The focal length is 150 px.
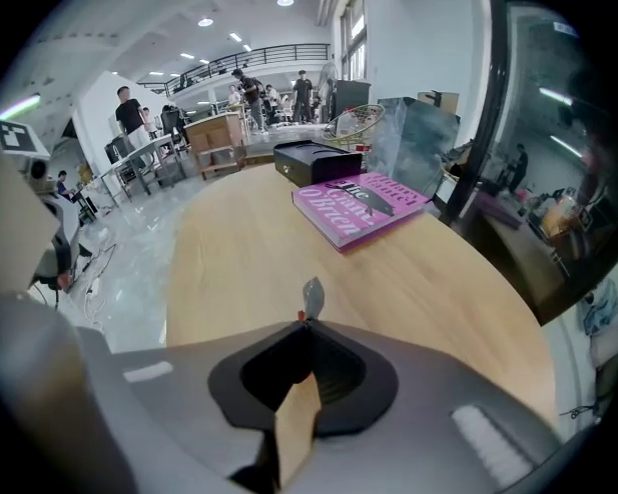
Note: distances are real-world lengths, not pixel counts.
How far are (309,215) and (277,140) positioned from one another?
91.06 inches

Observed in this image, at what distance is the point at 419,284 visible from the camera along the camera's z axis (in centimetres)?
17.7

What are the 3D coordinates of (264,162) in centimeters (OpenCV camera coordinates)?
(-53.8, -104.3, 168.3)

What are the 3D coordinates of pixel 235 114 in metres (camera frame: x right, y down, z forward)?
(-0.868, -1.597, 1.363)

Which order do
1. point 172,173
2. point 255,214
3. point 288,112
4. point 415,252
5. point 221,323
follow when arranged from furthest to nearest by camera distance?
point 288,112
point 172,173
point 255,214
point 415,252
point 221,323

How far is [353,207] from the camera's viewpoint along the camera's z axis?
0.246 m

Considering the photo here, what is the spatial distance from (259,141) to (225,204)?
2330mm

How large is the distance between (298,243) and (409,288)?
16.9 cm

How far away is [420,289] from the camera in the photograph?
0.172 meters

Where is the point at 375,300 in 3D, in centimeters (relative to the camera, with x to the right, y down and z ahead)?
(7.9, 6.4, 16.7)

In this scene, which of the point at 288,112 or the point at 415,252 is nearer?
the point at 415,252

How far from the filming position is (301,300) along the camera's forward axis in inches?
6.74

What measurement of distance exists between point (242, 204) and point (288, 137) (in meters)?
2.409

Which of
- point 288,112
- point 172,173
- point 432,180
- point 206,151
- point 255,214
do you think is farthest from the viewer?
point 288,112

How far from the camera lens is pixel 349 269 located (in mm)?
199

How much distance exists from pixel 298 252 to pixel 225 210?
0.218 metres

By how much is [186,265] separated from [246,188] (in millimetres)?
265

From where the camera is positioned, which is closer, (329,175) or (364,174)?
(329,175)

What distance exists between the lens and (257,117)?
2854 mm

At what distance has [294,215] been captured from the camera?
0.287 meters

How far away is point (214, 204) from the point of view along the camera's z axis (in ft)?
1.111

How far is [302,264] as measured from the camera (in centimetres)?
20.6

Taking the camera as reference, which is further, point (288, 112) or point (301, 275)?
point (288, 112)
